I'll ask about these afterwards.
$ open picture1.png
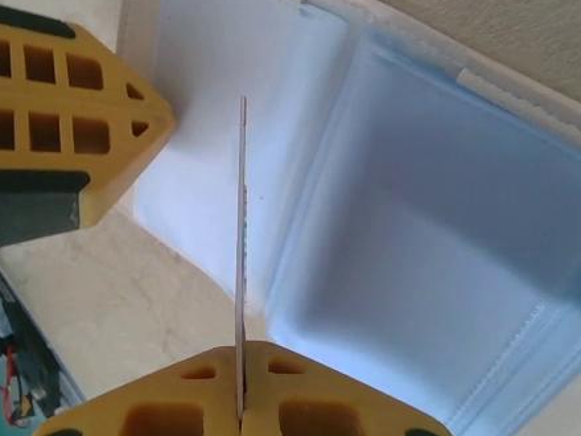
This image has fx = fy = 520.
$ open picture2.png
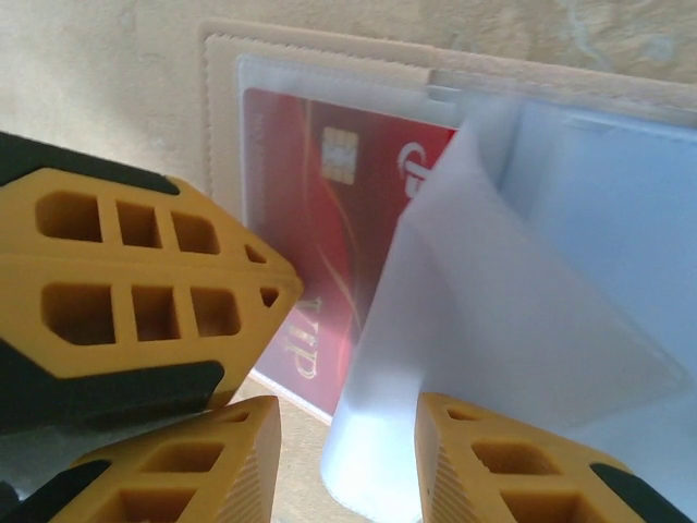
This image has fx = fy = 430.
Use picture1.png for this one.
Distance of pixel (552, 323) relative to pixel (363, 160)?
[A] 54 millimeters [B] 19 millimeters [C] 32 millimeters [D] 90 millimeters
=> [A]
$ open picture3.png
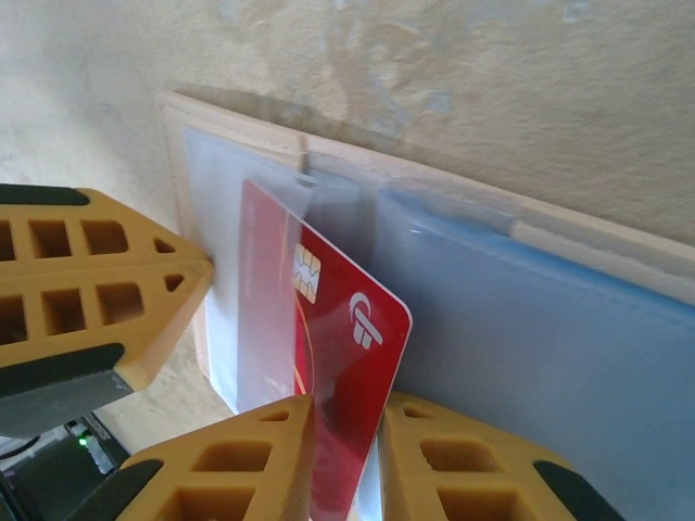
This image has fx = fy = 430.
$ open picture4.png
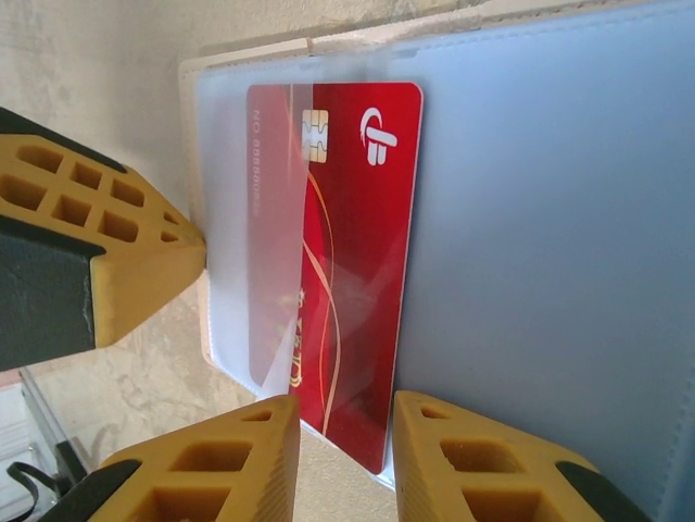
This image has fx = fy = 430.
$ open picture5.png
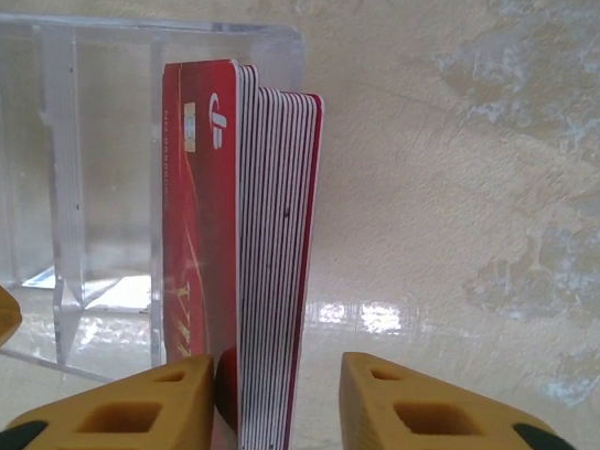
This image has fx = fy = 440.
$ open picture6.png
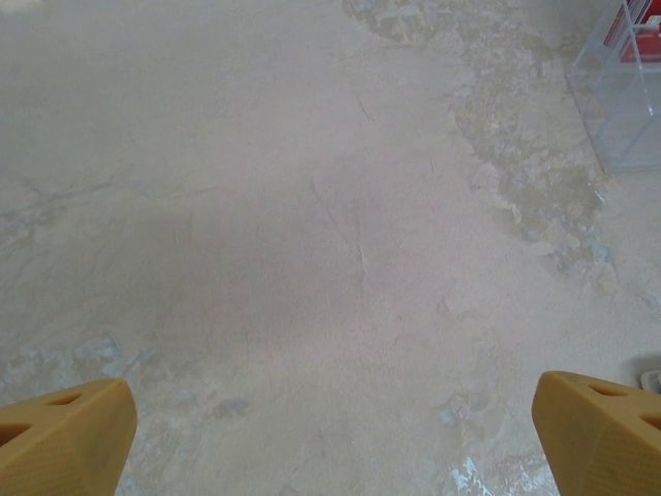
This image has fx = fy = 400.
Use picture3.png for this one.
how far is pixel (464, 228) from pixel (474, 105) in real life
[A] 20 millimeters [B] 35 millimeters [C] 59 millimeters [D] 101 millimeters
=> [A]
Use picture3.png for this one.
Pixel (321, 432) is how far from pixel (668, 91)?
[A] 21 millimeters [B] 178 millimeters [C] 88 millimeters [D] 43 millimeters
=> [C]
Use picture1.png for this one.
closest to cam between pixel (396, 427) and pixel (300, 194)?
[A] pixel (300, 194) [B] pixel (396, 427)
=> [B]
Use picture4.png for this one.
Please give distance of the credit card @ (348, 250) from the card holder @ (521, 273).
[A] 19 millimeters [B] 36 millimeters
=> [B]
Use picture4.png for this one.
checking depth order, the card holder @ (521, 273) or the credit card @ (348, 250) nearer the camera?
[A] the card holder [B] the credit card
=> [A]
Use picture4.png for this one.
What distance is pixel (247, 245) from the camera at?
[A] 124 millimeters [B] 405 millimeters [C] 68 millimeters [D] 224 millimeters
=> [A]
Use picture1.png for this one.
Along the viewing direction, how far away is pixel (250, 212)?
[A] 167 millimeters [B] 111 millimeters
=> [A]
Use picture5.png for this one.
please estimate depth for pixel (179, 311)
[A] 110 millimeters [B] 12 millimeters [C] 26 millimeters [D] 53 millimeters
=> [A]
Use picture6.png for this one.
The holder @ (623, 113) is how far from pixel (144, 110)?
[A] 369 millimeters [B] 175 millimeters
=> [A]
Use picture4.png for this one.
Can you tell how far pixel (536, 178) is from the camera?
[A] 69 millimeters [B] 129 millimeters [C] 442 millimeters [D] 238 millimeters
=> [A]
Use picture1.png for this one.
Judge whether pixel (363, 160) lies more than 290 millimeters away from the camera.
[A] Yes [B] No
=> [B]
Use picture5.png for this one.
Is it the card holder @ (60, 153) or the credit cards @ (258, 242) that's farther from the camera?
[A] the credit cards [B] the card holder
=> [B]
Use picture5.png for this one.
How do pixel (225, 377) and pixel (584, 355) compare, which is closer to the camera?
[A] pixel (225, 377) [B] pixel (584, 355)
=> [A]
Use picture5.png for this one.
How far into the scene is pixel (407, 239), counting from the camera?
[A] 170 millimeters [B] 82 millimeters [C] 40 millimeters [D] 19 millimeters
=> [A]
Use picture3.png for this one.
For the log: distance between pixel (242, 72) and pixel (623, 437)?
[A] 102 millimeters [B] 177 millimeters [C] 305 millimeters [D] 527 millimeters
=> [A]
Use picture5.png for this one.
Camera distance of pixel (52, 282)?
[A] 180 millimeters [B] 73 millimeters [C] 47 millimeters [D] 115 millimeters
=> [A]
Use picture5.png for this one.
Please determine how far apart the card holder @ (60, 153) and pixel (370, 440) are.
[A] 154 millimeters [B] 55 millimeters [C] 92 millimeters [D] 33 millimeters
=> [A]
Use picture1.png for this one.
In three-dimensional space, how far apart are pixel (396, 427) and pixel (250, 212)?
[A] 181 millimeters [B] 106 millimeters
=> [B]
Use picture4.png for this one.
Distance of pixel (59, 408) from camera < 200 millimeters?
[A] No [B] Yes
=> [A]
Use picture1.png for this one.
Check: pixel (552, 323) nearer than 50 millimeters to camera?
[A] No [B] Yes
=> [A]
